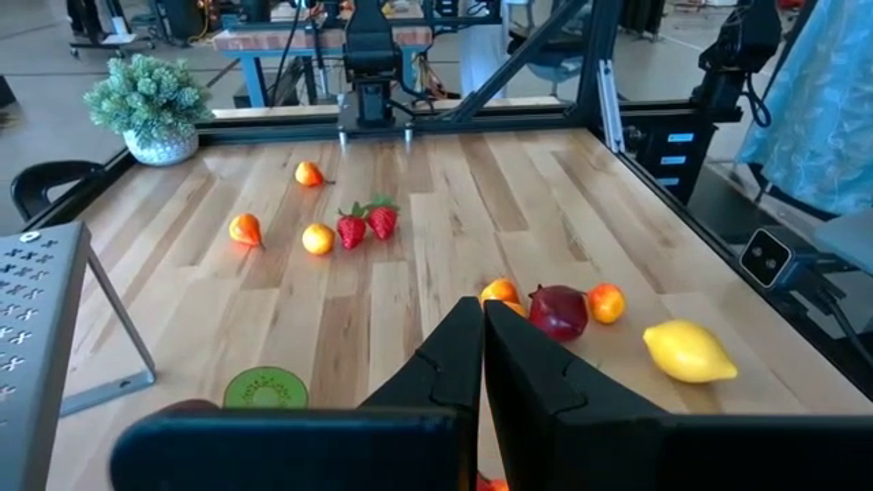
- To bring the halved kiwi to the middle of the view, should the image content be dragged left or right?
- Right
- Adding atmospheric haze in post, where far objects fade toward gray, which of the small orange fruit at pixel column 317, row 233 or the halved kiwi would keep more of its original color?
- The halved kiwi
- From the viewpoint of someone looking out from the camera, is the halved kiwi on their left or right?
- Left
- If a point cloud filter discards everything nearer than a cutoff distance, which of the halved kiwi or the small orange fruit at pixel column 317, row 233 could survive while the other is cut?
- The small orange fruit
- Suppose the image is a map with north at the top. Is the small orange fruit at pixel column 317, row 233 north of the halved kiwi?
- Yes
- Scanning this photo from bottom to top, which of the halved kiwi or the small orange fruit at pixel column 317, row 233 do you reach last?
- The small orange fruit
